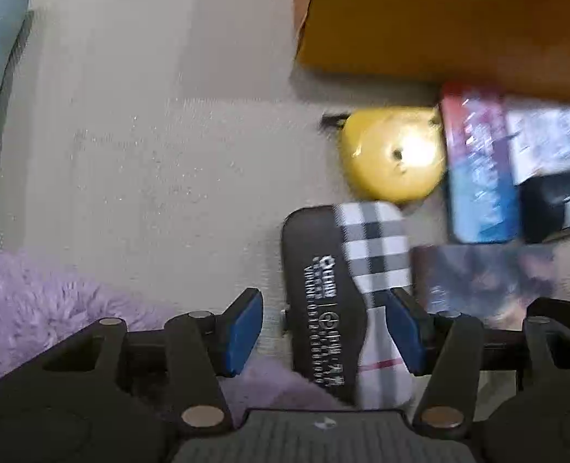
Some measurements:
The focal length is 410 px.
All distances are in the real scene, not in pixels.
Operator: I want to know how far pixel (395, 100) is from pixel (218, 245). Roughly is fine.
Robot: 5in.
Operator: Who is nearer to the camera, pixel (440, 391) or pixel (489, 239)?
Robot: Pixel (440, 391).
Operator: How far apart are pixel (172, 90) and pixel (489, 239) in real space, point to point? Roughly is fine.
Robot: 8in.
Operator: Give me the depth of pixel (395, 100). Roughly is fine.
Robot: 9in.
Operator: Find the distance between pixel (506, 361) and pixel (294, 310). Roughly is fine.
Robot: 5in.
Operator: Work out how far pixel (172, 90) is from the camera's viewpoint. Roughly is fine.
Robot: 8in.
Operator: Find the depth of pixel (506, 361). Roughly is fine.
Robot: 4in.
